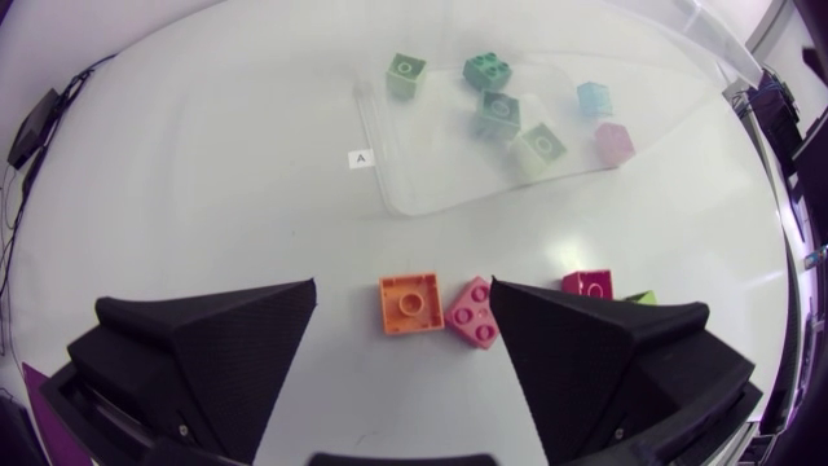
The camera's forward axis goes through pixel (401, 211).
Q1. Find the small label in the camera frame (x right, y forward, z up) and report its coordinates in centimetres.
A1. (-3.0, 20.9, 3.9)

